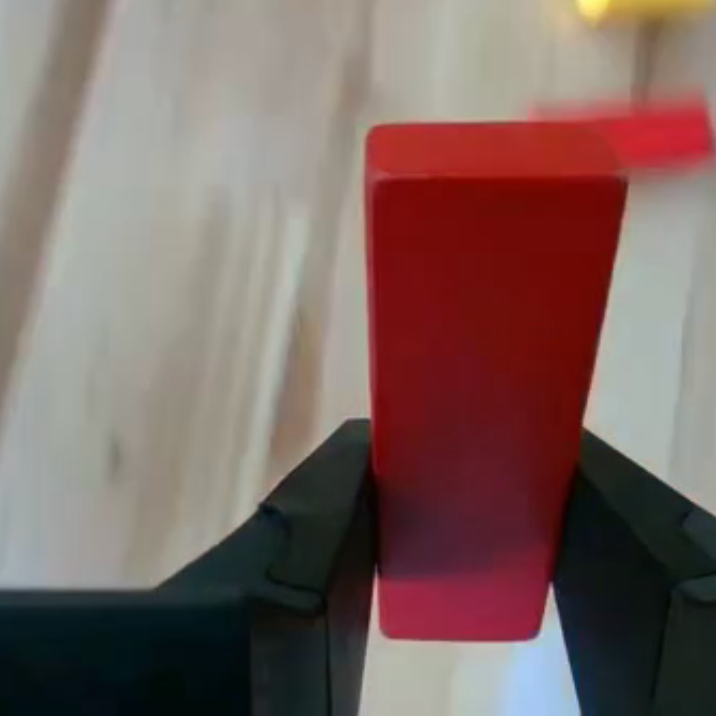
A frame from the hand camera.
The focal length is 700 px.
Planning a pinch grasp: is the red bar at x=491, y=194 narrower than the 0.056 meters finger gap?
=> yep
